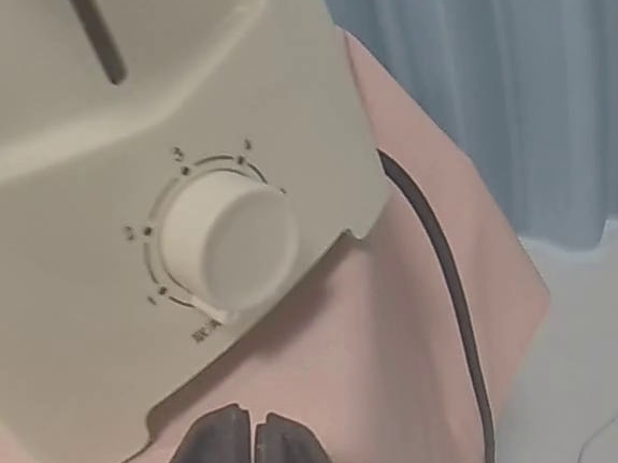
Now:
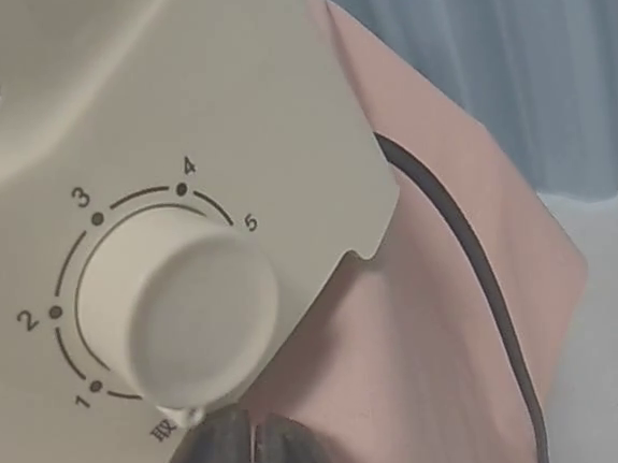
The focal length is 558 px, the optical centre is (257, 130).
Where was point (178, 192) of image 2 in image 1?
[239, 162]
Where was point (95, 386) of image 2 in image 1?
[162, 291]
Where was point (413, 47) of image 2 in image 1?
[418, 83]
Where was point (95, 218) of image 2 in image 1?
[184, 170]
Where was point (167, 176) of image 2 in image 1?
[232, 150]
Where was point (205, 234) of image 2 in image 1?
[258, 189]
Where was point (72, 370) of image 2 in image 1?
[150, 276]
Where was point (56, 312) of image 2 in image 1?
[148, 231]
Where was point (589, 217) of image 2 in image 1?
[567, 265]
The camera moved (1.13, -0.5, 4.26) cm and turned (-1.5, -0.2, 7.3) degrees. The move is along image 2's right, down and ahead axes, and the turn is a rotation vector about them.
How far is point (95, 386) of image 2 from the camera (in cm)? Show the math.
In image 1: (162, 291)
Lens distortion: too large to triangulate
Estimated depth ≈ 8.3 cm
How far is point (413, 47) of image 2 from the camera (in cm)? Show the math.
In image 1: (418, 83)
Lens distortion: small
Corrected for the turn = (418, 83) rotated by (1.5, 0.2, -7.3) degrees = (412, 48)
Shift in x = 412 − 413 = -1 px, too small to triangulate
Estimated depth ≈ 90.3 cm
